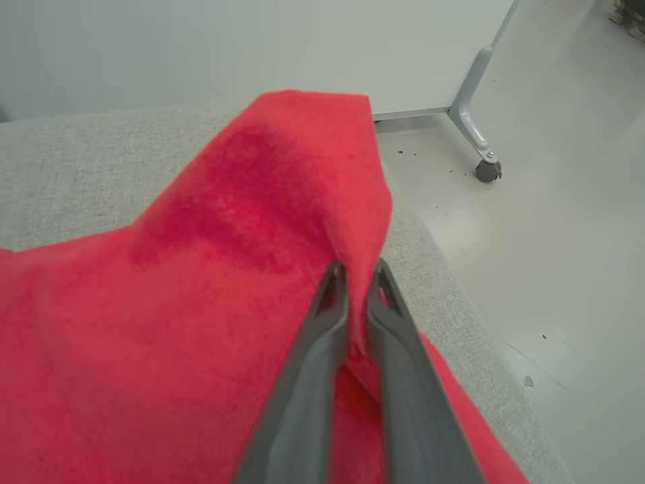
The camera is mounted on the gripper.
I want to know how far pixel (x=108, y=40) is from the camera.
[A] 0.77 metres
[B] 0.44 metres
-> B
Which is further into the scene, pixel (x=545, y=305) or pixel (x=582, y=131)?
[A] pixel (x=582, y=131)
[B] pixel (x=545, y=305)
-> A
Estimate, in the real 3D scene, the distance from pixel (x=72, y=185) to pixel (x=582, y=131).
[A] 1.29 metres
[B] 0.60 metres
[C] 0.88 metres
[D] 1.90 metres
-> A
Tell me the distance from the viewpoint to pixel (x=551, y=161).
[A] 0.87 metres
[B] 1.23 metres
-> A
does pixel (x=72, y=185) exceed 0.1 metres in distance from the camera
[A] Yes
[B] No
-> A
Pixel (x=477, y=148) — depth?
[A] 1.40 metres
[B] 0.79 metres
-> B
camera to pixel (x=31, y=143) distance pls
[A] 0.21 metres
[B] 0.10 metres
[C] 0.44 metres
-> A
